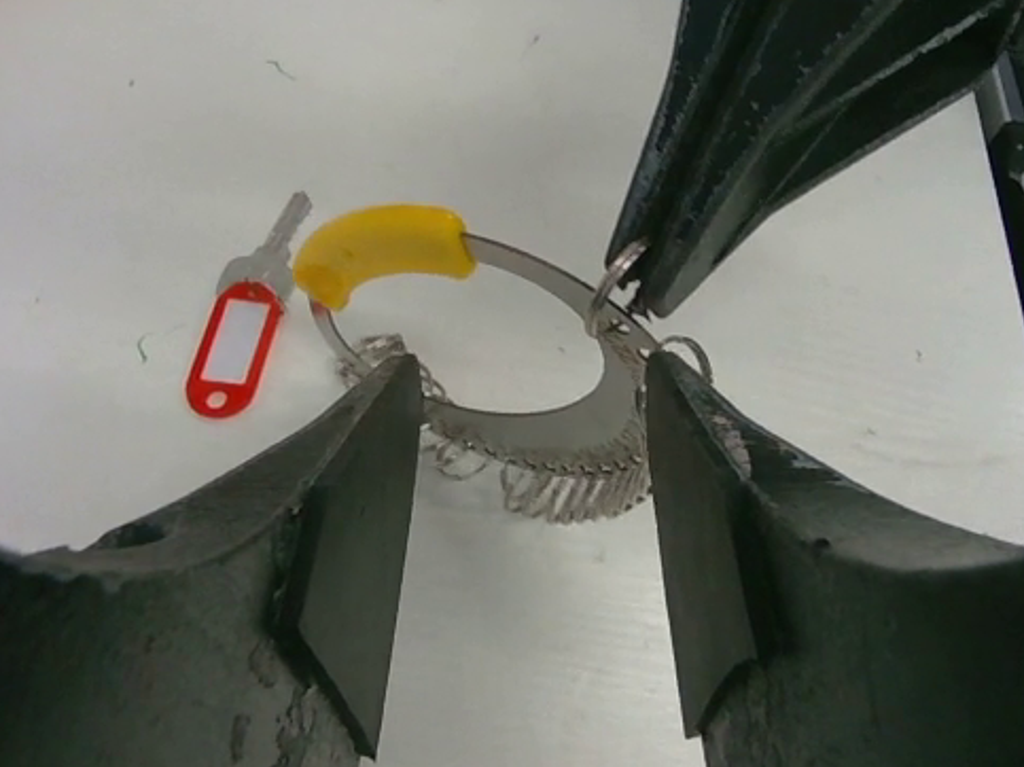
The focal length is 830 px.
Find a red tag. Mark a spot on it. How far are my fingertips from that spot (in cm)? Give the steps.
Where the fingertips would meet: at (529, 370), depth ≈ 14.9 cm
Red tag: at (244, 318), depth ≈ 27.4 cm
Ahead = object depth - fingertip depth = 27.4 - 14.9 = 12.5 cm
Right of the fingertips ≈ -9.7 cm
Down from the fingertips ≈ -0.1 cm
Straight-line distance = √(ahead² + right² + down²) = √(12.5² + (-9.7)² + (-0.1)²) = 15.8 cm
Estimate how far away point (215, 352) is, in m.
0.266
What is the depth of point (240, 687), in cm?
6.0
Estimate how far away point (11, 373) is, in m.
0.255
